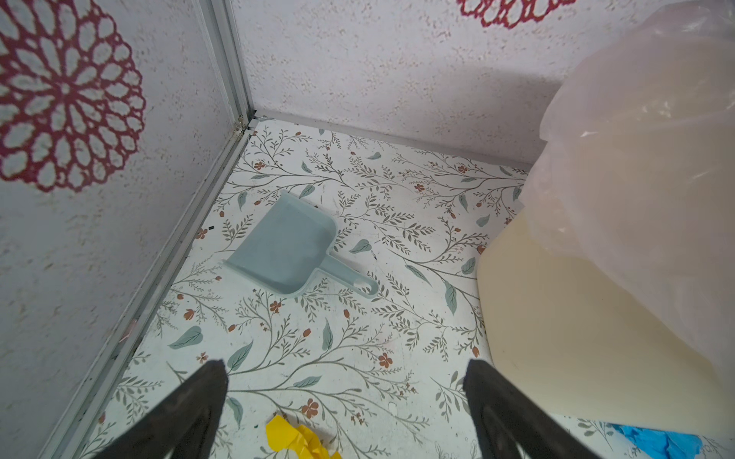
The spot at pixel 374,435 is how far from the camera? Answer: roughly 254 millimetres
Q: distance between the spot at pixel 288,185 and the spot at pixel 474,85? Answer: roughly 329 millimetres
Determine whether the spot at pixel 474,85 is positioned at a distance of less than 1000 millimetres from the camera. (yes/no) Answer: yes
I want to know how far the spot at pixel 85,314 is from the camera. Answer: roughly 287 millimetres
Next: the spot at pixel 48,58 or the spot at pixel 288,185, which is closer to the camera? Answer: the spot at pixel 48,58
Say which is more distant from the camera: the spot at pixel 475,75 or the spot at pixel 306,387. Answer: the spot at pixel 475,75
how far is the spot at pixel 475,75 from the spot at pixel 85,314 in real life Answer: roughly 590 millimetres
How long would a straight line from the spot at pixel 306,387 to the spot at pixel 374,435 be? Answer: roughly 80 millimetres
